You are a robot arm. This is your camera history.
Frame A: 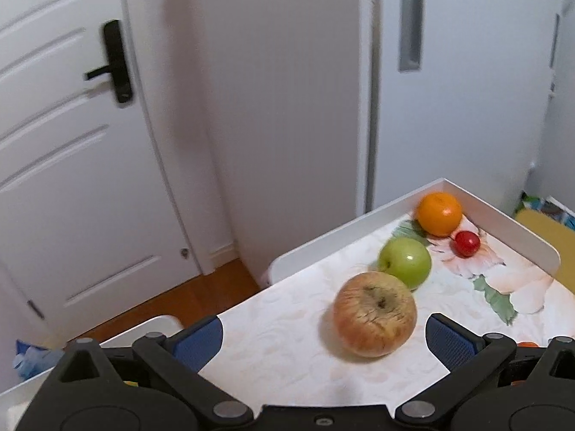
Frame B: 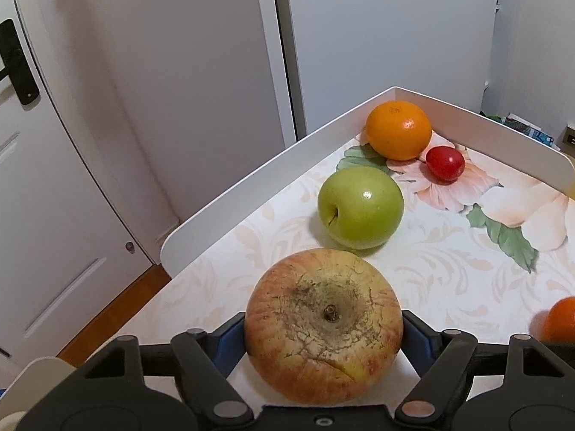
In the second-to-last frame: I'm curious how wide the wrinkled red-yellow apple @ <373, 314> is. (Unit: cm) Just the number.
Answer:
6.8
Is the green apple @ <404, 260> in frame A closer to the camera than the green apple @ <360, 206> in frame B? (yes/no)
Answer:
no
